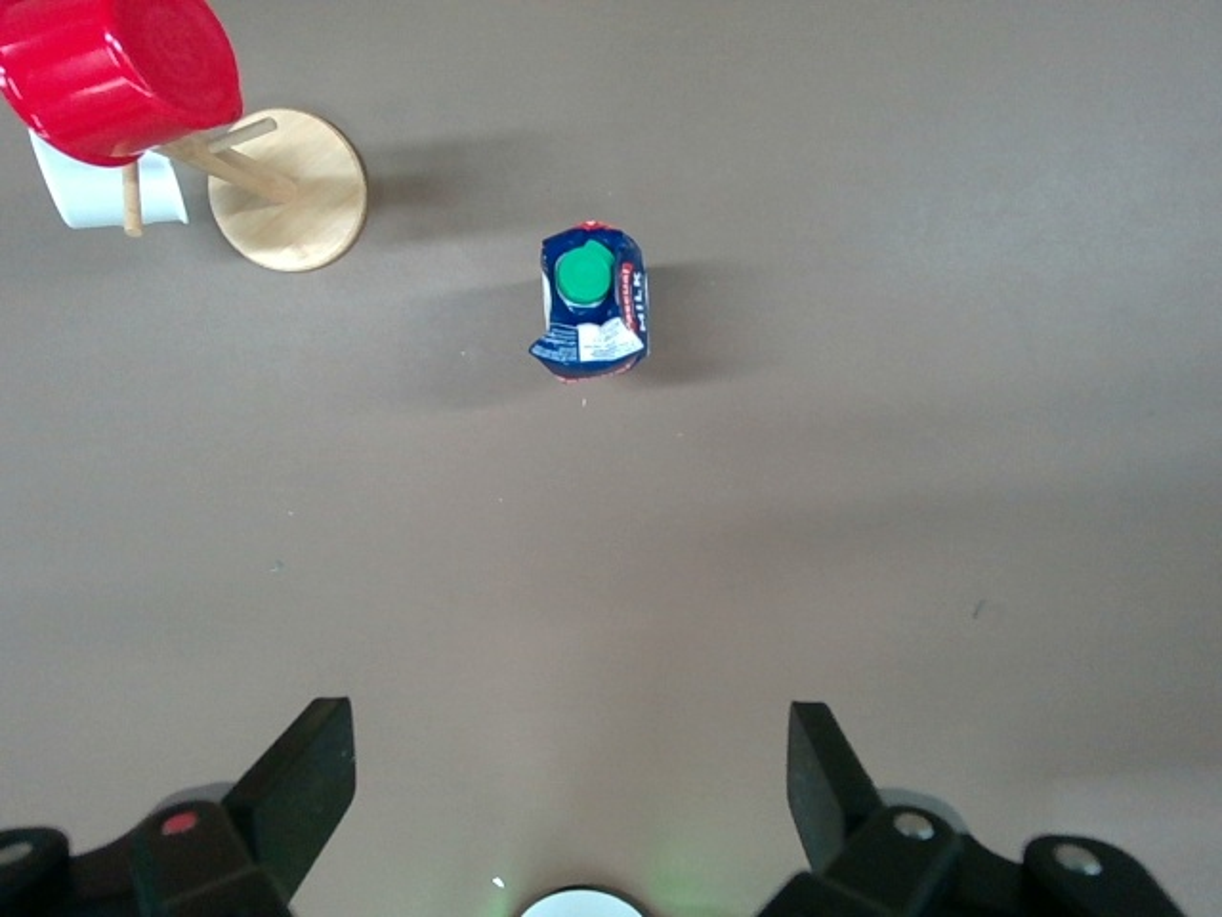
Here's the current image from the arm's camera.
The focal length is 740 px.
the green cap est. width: 1.2 inches
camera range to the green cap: 16.4 inches
